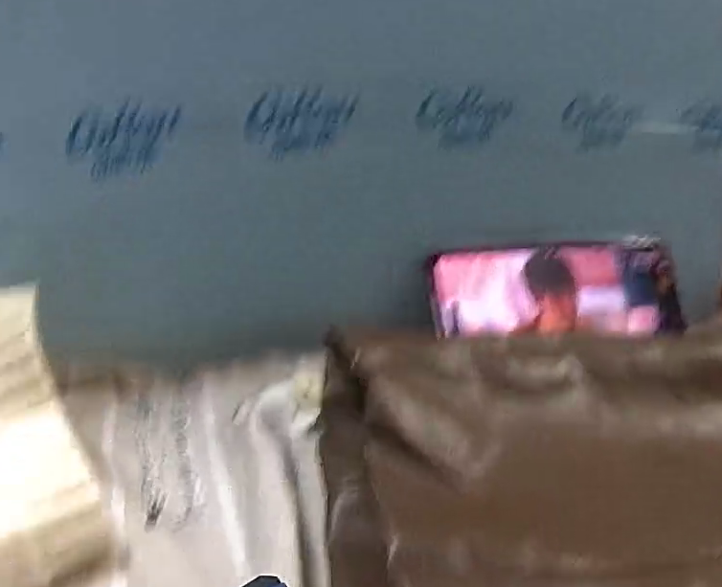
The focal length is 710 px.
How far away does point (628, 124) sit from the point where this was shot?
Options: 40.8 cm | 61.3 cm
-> 40.8 cm
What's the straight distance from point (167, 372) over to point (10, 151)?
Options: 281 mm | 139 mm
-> 139 mm
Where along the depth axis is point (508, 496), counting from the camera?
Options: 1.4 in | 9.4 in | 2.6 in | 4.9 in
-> 9.4 in
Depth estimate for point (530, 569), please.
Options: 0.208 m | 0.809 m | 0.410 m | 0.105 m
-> 0.208 m
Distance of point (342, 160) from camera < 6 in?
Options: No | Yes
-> No
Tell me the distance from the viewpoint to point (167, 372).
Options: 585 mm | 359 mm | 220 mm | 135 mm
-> 359 mm
